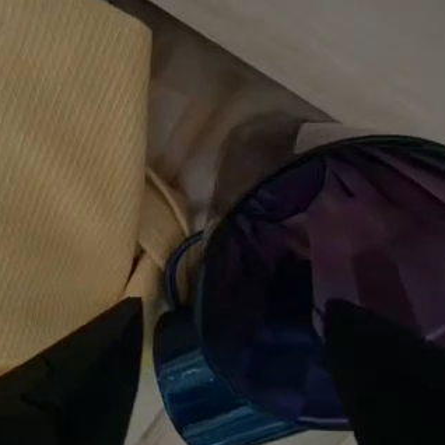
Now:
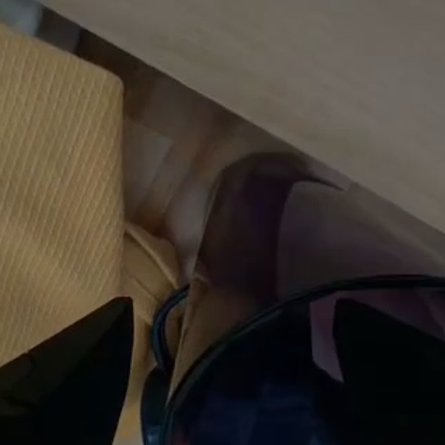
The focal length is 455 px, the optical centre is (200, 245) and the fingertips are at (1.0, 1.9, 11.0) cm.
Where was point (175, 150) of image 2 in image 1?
[191, 108]
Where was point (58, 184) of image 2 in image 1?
[91, 121]
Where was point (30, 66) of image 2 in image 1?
[74, 12]
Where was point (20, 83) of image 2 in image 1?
[64, 25]
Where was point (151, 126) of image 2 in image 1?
[171, 85]
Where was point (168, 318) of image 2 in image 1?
[179, 263]
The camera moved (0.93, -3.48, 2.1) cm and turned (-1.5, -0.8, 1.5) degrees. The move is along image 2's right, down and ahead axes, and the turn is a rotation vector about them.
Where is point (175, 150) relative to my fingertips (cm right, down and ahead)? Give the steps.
Same point in image 1: (191, 108)
Lens distortion: small
Without the rotation = (191, 108) rotated by (1.5, 0.8, -1.5) degrees = (194, 95)
Disparity in y = 95 - 150 = -55 px
Pixels from centre = 95 - 245 = -150 px
Depth = (focal length × move down - pixels from centre × move ahead) / disparity = (455 × (-3.48) - (-150) × 2.1) / (-55) = (-1583.4 - (-315)) / (-55) = -1268.4 / (-55) = 23.1 cm
Right of the camera = (x - centre x) × depth / focal length = (175 - 200) × 23.1 / 455 = -1.3 cm
Down from the camera = (y - centre y) × depth / focal length = (150 - 245) × 23.1 / 455 = -4.8 cm
From the fingertips = (right, down, depth) - fingertips = (-1.3, -4.8, 23.1) - (1.0, 1.9, 11.0) = (-2.3, -6.7, 12.1) cm
Between the fingers? no
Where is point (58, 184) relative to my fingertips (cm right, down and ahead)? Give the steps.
Same point in image 1: (91, 121)
Lens distortion: small
Without the rotation = (91, 121) rotated by (1.5, 0.8, -1.5) degrees = (94, 111)
Disparity in y = 111 - 184 = -73 px
Pixels from centre = 111 - 245 = -134 px
Depth = (focal length × move down - pixels from centre × move ahead) / disparity = (455 × (-3.48) - (-134) × 2.1) / (-73) = (-1583.4 - (-281.4)) / (-73) = -1302 / (-73) = 17.8 cm
Right of the camera = (x - centre x) × depth / focal length = (58 - 200) × 17.8 / 455 = -5.6 cm
Down from the camera = (y - centre y) × depth / focal length = (184 - 245) × 17.8 / 455 = -2.4 cm
From the fingertips = (right, down, depth) - fingertips = (-5.6, -2.4, 17.8) - (1.0, 1.9, 11.0) = (-6.6, -4.3, 6.8) cm
Between the fingers? no
